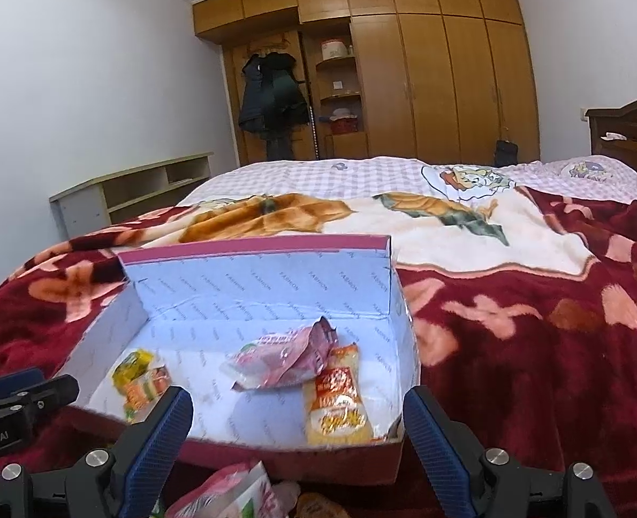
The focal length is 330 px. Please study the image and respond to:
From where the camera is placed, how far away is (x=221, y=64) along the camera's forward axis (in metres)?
3.083

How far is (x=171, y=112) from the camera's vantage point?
2299 millimetres

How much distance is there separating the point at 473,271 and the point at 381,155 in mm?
2544

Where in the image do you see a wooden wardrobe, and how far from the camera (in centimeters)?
(433, 66), 236.0 centimeters

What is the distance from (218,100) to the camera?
305.2 centimetres

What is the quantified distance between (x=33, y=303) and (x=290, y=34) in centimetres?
346.1

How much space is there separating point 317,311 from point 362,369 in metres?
0.081

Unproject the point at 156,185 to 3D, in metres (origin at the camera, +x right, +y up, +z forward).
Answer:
(-0.927, 0.450, 1.719)

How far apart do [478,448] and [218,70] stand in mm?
3784

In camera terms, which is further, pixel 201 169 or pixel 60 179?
pixel 201 169

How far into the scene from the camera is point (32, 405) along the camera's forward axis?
0.386 ft

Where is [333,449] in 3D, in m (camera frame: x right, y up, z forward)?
(0.009, -0.093, 0.142)

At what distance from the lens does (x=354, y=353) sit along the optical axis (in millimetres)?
245

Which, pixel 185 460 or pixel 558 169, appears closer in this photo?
pixel 185 460

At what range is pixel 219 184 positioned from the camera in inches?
43.05

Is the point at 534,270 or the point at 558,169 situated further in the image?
the point at 558,169

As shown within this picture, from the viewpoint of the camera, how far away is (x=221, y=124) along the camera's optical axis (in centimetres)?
312.3

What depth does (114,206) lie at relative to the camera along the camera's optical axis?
1.379 m
